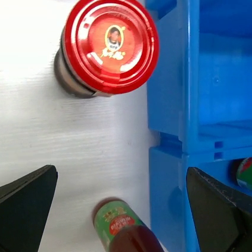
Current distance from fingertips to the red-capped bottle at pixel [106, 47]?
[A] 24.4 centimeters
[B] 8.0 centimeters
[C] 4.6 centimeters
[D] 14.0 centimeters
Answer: [B] 8.0 centimeters
